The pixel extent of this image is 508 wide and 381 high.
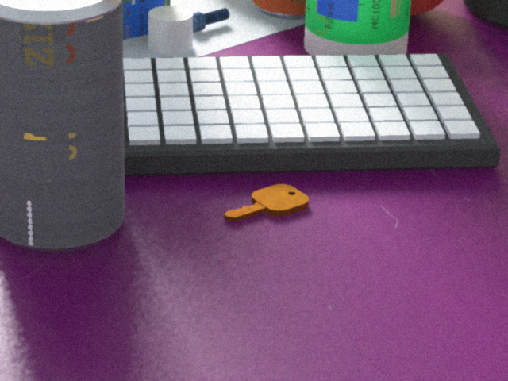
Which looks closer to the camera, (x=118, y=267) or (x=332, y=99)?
(x=118, y=267)

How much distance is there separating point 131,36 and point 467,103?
23.1cm

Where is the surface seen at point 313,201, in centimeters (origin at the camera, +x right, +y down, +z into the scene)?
(3.0, 0.5, 78.5)

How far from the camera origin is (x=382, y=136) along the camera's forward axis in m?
0.817

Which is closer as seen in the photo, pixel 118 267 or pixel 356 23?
pixel 118 267

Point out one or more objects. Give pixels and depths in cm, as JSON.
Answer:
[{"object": "keyboard", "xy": [300, 115], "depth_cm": 84.3}, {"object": "key", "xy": [271, 203], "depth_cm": 77.3}]

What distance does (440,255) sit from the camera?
2.422 ft

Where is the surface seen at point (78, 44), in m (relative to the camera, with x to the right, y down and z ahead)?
(-0.078, -0.065, 0.683)

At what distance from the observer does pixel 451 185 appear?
0.805m

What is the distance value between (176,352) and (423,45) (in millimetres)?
386

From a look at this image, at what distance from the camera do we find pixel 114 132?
28.30 inches

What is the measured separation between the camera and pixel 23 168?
708 millimetres

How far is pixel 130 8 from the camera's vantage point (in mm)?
964

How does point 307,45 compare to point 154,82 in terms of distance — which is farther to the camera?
point 307,45

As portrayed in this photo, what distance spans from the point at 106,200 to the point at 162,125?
0.109 m

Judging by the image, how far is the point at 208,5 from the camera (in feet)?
3.376

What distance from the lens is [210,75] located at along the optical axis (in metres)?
0.882

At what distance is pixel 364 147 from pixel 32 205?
0.189 metres
